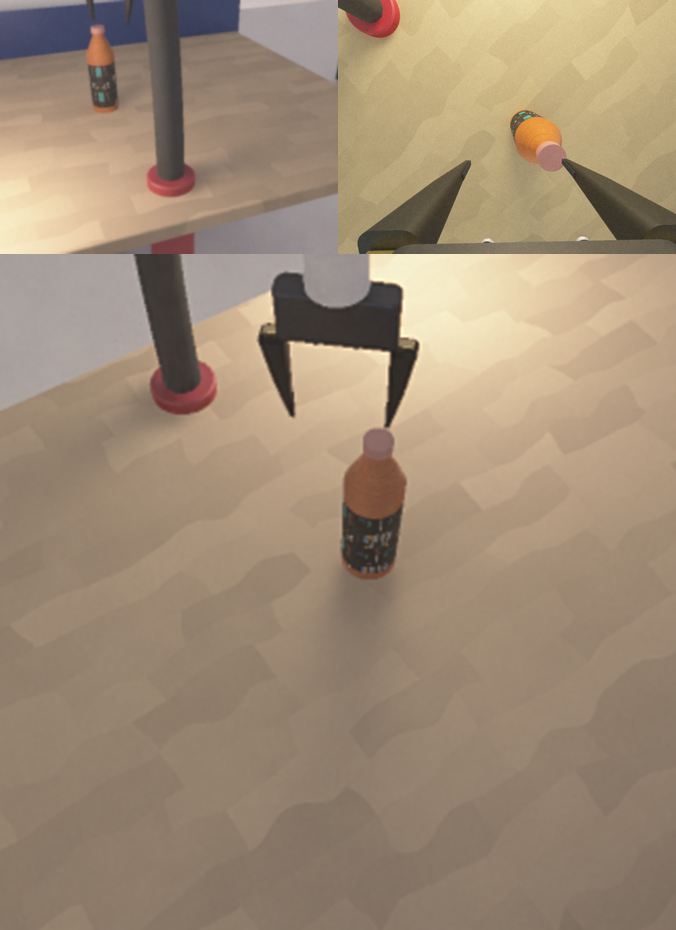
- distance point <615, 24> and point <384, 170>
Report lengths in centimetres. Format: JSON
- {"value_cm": 59.2}
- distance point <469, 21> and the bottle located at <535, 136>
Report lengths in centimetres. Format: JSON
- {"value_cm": 28.2}
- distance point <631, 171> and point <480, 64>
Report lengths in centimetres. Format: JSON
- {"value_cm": 43.2}
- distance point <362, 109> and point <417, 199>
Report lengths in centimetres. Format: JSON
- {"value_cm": 39.0}
